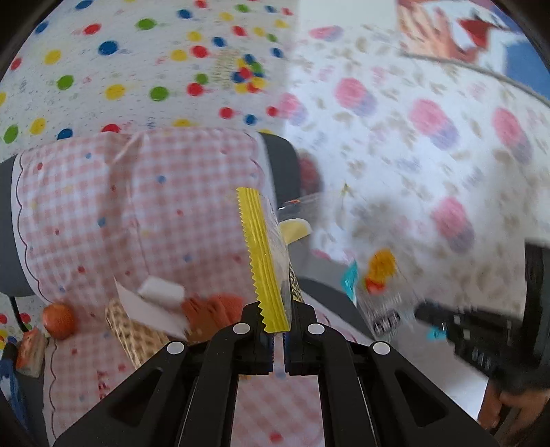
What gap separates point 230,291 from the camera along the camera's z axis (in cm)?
45.6

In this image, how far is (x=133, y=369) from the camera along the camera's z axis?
0.686 feet

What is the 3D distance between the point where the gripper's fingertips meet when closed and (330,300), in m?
0.346

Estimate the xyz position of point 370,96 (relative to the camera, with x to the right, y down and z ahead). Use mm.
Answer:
(277, -405, 481)

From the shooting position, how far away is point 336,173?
0.631 m

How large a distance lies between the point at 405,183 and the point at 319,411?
554 millimetres

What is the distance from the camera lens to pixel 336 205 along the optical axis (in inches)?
25.90

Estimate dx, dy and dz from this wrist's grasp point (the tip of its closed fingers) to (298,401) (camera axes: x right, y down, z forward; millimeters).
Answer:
(30, 191, 90)

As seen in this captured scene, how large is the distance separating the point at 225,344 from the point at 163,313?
1.002ft

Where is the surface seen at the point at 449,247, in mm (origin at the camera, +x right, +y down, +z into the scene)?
(461, 35, 428)

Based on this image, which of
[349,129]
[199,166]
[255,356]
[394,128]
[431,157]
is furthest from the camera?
[349,129]

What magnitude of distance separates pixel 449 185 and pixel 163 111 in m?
0.750

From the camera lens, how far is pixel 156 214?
0.330 meters

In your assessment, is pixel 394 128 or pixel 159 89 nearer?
pixel 159 89

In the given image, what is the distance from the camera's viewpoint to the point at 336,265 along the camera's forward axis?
0.705m

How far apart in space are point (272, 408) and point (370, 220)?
1.783 ft

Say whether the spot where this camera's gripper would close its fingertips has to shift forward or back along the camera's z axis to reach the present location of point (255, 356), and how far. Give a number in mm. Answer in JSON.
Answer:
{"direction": "back", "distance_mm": 65}

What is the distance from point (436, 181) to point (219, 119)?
62.6 cm

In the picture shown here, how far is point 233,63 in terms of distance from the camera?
1.574 ft

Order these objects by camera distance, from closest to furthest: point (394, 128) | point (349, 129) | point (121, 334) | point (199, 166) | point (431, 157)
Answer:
point (121, 334)
point (199, 166)
point (431, 157)
point (394, 128)
point (349, 129)

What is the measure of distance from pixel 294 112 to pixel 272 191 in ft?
1.335

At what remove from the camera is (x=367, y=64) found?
1.466 ft

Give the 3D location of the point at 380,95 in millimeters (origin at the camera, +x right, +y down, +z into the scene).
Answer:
(299, -400, 461)

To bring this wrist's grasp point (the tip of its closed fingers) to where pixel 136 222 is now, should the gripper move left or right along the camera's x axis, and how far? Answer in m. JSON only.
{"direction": "left", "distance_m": 0.242}

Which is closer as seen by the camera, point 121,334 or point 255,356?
point 255,356

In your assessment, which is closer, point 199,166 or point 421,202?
point 199,166

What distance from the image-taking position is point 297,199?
0.517 metres
